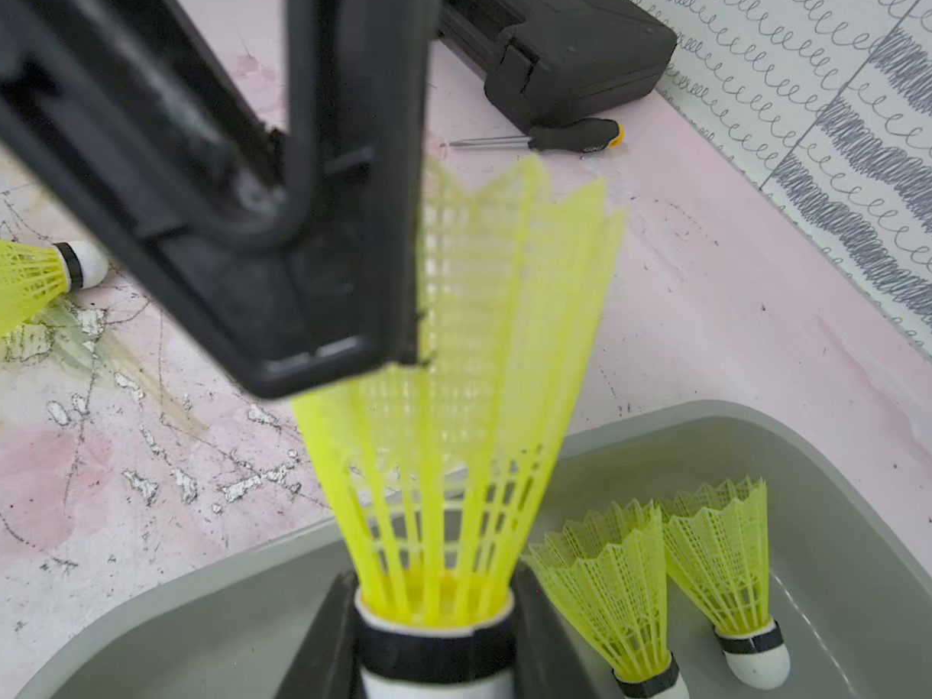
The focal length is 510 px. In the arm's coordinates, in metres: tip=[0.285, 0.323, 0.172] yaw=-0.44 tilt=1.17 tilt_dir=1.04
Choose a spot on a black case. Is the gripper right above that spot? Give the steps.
Black case: pixel (562, 41)
Going straight down, the gripper lands at: (428, 596)
Gap right in the image ≈ 0.130 m
Gap up in the image ≈ 0.423 m
Image right, in the arm's axes = (cos(yaw), sin(yaw)) = (cos(-0.44), sin(-0.44)) = (0.905, -0.426)
Image up, in the arm's axes = (-sin(yaw), cos(yaw)) = (0.426, 0.905)
Move = gap right × image right + gap up × image up = 0.130 × (0.905, -0.426) + 0.423 × (0.426, 0.905) = (0.298, 0.327) m
Target = tip + move = (0.285, 0.323) + (0.298, 0.327) = (0.583, 0.650) m
Distance to move = √(0.298² + 0.327²) = 0.442 m
Lined up (within 0.02 m)? 0.442 ≥ 0.02, so no
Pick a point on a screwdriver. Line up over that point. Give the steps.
Screwdriver: pixel (593, 134)
Going straight down, the gripper lands at: (428, 596)
Gap right in the image ≈ 0.170 m
Gap up in the image ≈ 0.374 m
Image right, in the arm's axes = (cos(yaw), sin(yaw)) = (cos(-0.44), sin(-0.44)) = (0.905, -0.426)
Image up, in the arm's axes = (-sin(yaw), cos(yaw)) = (0.426, 0.905)
Move = gap right × image right + gap up × image up = 0.170 × (0.905, -0.426) + 0.374 × (0.426, 0.905) = (0.313, 0.266) m
Target = tip + move = (0.285, 0.323) + (0.313, 0.266) = (0.598, 0.589) m
Distance to move = √(0.313² + 0.266²) = 0.411 m
Lined up before the move (within 0.02 m)? 0.411 ≥ 0.02, so no
